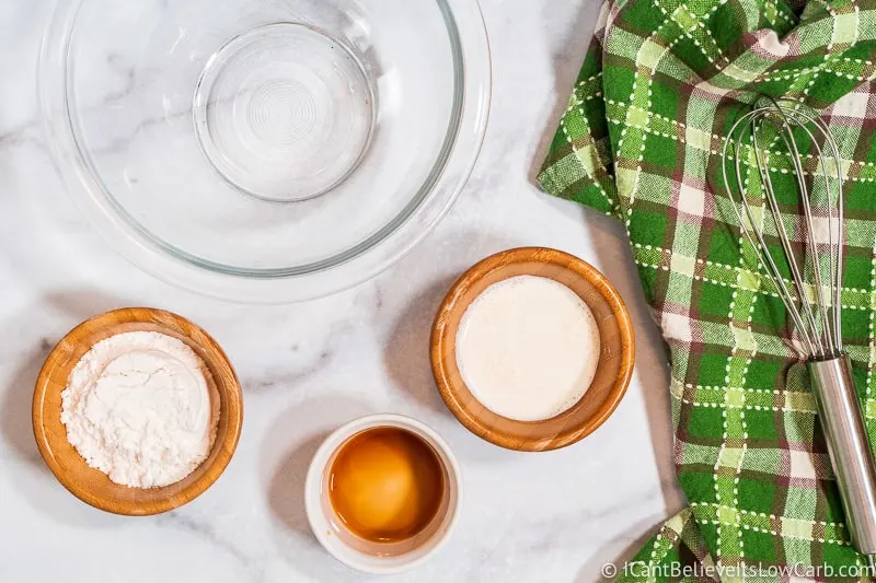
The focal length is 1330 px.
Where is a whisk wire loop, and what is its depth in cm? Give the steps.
Pixel: (752, 225)
Endpoints: (765, 105), (827, 357)
Size in the image = √((827 - 765)² + (357 - 105)²) = 260 px
Actual size ≈ 11.9 cm
Depth = focal length · actual size / size in the image = 1330 · 11.9 / 260 = 60.9 cm
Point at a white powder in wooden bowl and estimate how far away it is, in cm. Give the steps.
Pixel: (140, 409)
Endpoints: (92, 347), (191, 473)
Size in the image = √((191 - 92)² + (473 - 347)²) = 160 px
Actual size ≈ 6.9 cm
Depth = focal length · actual size / size in the image = 1330 · 6.9 / 160 = 57.4 cm
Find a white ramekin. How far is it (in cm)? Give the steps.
Pixel: (331, 523)
Endpoints: (311, 527), (458, 464)
Size in the image = √((458 - 311)² + (527 - 464)²) = 160 px
Actual size ≈ 7.0 cm
Depth = focal length · actual size / size in the image = 1330 · 7.0 / 160 = 58.2 cm
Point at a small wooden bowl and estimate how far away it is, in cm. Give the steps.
Pixel: (99, 480)
Endpoints: (46, 463), (228, 360)
Size in the image = √((228 - 46)² + (463 - 360)²) = 209 px
Actual size ≈ 8.9 cm
Depth = focal length · actual size / size in the image = 1330 · 8.9 / 209 = 56.6 cm
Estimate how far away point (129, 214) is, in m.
0.57
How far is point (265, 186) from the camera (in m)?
0.59
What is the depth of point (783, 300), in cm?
60.8
